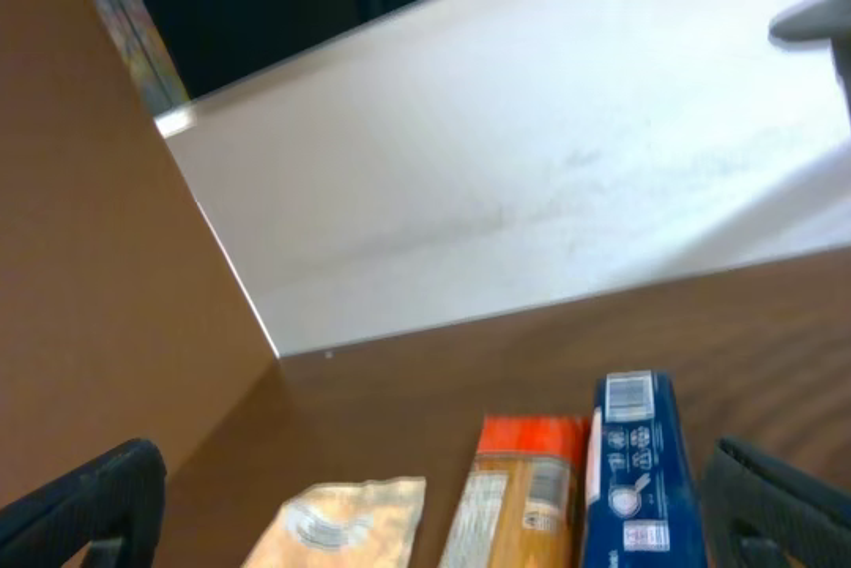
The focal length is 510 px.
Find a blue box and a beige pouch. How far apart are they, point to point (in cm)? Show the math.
Blue box: at (643, 521), depth ≈ 26.4 cm
Beige pouch: at (342, 527), depth ≈ 41.7 cm
Difference in the image plane ≈ 20.4 cm
Depth difference = 41.7 − 26.4 = 15.3 cm
Total distance = √(difference in the image plane² + depth difference²) = √(20.4² + 15.3²) = 25.5 cm
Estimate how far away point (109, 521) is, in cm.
7.2
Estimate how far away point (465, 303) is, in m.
0.70
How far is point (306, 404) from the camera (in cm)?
64.8
